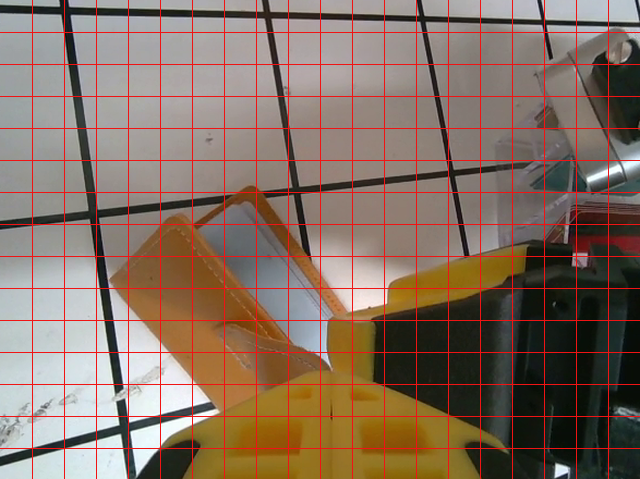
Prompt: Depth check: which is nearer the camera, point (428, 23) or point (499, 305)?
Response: point (499, 305)

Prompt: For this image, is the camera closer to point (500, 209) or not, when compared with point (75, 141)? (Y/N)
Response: N

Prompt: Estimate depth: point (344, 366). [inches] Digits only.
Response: 4.9

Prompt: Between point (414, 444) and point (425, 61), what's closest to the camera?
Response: point (414, 444)

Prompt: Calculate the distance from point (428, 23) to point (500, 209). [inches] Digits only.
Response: 5.0

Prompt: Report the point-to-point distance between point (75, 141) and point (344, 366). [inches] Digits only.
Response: 6.6

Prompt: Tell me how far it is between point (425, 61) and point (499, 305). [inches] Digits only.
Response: 8.3

